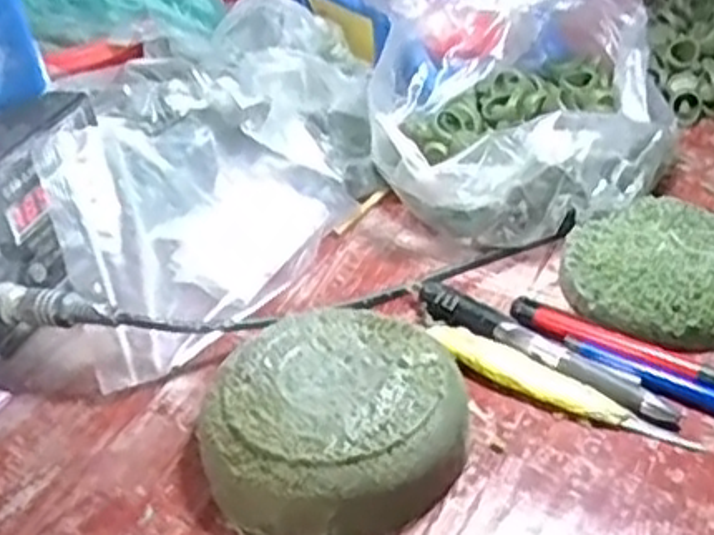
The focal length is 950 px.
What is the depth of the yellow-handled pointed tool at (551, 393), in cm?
42.6
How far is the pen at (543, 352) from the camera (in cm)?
44.5
